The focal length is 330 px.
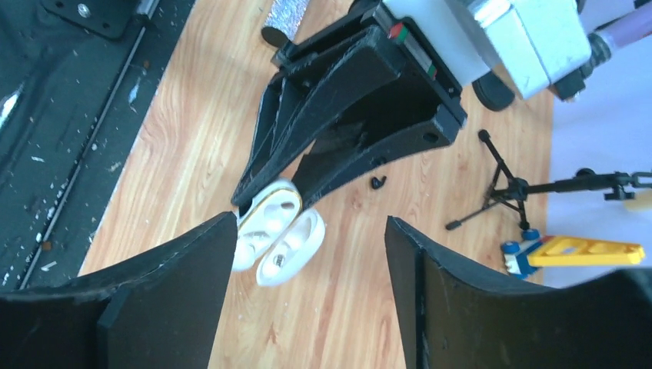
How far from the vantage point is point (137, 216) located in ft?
1.08

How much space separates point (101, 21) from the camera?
0.34 meters

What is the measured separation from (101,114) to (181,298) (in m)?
0.32

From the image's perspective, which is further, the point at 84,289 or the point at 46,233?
the point at 46,233

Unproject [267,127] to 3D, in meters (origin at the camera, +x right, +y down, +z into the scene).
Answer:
(-0.034, -0.034, 0.205)

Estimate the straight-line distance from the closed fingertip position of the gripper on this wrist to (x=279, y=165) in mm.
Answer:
43

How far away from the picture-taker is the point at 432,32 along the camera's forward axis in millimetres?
143

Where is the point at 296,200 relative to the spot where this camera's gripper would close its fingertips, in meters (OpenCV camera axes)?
(-0.008, -0.008, 0.032)

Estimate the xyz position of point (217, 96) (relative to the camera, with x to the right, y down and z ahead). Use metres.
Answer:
(-0.123, -0.101, 0.385)

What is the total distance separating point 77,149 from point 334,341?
354 mm

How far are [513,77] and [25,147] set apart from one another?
15.12 inches

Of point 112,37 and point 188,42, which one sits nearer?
point 112,37

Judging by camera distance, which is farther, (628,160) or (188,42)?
(628,160)

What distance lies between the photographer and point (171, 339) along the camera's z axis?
3.34 inches

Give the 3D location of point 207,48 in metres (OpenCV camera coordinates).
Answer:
(-0.136, -0.158, 0.388)

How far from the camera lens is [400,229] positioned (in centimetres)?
12.0

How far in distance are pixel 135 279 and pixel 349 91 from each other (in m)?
0.11

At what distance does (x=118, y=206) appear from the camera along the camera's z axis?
1.064 ft

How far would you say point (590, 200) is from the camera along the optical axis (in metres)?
0.59

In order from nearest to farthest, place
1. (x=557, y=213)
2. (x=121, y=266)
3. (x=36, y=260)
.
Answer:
1. (x=121, y=266)
2. (x=36, y=260)
3. (x=557, y=213)

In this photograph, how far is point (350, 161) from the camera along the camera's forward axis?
7.19 inches

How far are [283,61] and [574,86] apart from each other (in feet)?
0.48

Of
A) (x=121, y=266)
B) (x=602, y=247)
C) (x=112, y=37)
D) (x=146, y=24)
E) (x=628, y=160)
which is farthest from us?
(x=628, y=160)

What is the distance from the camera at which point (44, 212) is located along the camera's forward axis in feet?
0.98

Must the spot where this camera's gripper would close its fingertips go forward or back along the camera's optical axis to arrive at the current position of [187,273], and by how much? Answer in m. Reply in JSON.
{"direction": "back", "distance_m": 0.054}

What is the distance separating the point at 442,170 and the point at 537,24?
1.497ft

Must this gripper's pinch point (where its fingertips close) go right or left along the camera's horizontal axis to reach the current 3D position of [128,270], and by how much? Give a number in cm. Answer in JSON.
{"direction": "left", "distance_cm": 4.5}
